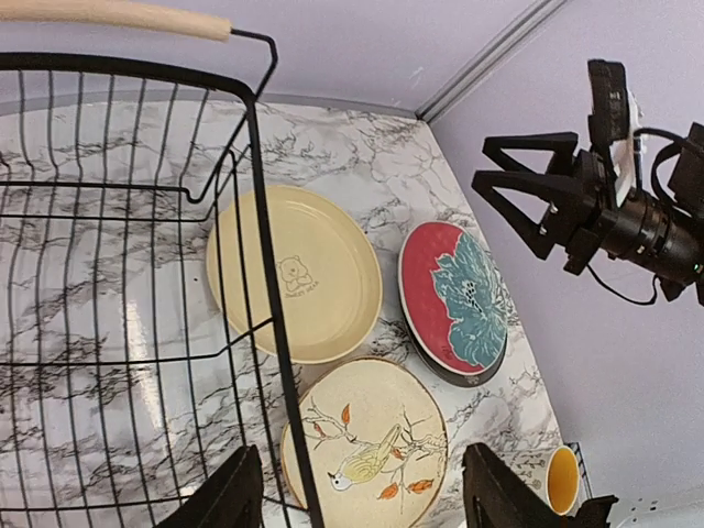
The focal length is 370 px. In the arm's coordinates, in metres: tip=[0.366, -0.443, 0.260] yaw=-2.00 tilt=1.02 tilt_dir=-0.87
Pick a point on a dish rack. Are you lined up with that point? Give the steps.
Dish rack: at (116, 193)
Spot straight below the gripper: (200, 442)
Gap right in the image ≈ -0.127 m
Gap up in the image ≈ 0.225 m
Image right, in the arm's axes = (cos(yaw), sin(yaw)) = (cos(-2.00), sin(-2.00)) = (-0.416, -0.909)
Image up, in the arm's axes = (-sin(yaw), cos(yaw)) = (0.909, -0.416)
Move = gap right · image right + gap up · image up = -0.127 · (-0.416, -0.909) + 0.225 · (0.909, -0.416) = (0.257, 0.022) m
New position = tip + move = (0.366, -0.443) + (0.257, 0.022) = (0.623, -0.421) m
Length of the move = √(0.257² + 0.022²) = 0.258 m
Lined up (within 0.02 m)? 0.258 ≥ 0.02, so no
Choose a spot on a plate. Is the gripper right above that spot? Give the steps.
Plate: at (328, 275)
Spot straight below the gripper: (200, 442)
Gap right in the image ≈ 0.122 m
Gap up in the image ≈ 0.190 m
Image right, in the arm's axes = (cos(yaw), sin(yaw)) = (cos(-2.00), sin(-2.00)) = (-0.416, -0.909)
Image up, in the arm's axes = (-sin(yaw), cos(yaw)) = (0.909, -0.416)
Move = gap right · image right + gap up · image up = 0.122 · (-0.416, -0.909) + 0.190 · (0.909, -0.416) = (0.122, -0.190) m
New position = tip + move = (0.366, -0.443) + (0.122, -0.190) = (0.488, -0.633) m
Length of the move = √(0.122² + (-0.190)²) = 0.226 m
Lined up (within 0.02 m)? 0.226 ≥ 0.02, so no
